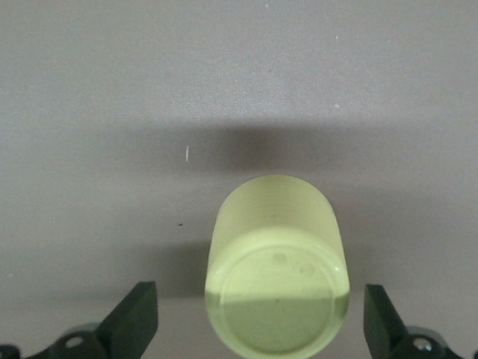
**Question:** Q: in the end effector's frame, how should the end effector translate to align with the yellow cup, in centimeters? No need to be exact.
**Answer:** right 1, up 2

